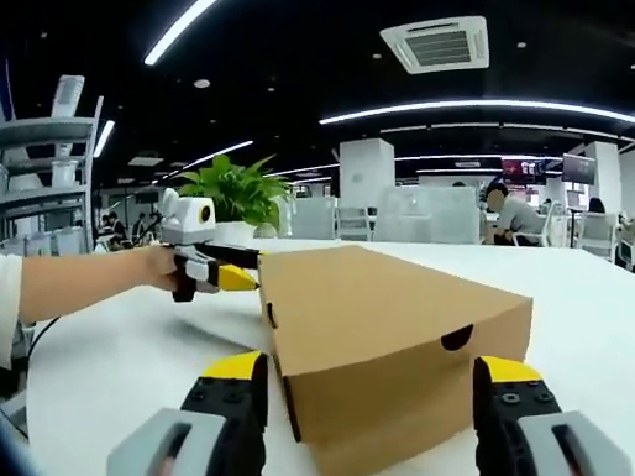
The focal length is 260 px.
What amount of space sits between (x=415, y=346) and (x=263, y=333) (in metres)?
0.262

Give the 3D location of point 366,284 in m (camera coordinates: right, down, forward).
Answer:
(0.035, 0.034, 0.185)

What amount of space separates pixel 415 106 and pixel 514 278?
12.626ft

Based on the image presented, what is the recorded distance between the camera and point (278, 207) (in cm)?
83.6

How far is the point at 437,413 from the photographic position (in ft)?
0.362

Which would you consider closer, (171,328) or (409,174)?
(171,328)

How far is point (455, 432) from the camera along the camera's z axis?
0.120 m

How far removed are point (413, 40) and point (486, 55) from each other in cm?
76.8

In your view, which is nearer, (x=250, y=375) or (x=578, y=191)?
(x=250, y=375)

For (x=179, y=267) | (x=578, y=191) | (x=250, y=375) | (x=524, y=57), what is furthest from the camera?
(x=578, y=191)

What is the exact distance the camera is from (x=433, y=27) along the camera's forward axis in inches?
58.95

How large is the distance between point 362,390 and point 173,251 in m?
0.324

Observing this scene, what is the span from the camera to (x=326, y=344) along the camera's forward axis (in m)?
0.107

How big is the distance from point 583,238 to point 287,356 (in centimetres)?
316.8

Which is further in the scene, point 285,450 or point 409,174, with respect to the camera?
point 409,174

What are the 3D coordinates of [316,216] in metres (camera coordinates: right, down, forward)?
(-0.005, -0.159, 1.976)

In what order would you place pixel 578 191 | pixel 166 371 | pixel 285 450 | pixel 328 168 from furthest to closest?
1. pixel 328 168
2. pixel 578 191
3. pixel 166 371
4. pixel 285 450

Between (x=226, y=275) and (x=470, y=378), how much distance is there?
0.856 feet

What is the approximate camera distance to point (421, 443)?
4.43 inches

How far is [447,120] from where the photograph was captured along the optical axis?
4.122 metres

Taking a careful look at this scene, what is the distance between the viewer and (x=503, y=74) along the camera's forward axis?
2179mm

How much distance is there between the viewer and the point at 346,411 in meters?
0.095

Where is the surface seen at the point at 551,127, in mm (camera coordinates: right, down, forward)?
(4399, -2233, 3154)
